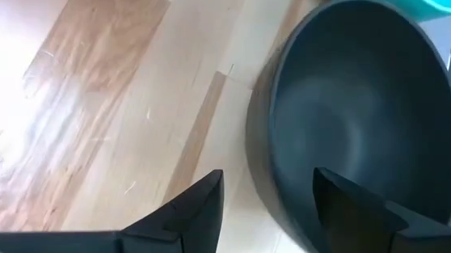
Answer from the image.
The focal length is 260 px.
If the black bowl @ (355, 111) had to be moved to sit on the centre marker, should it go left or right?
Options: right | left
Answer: left
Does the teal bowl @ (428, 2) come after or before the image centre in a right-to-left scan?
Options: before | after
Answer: before
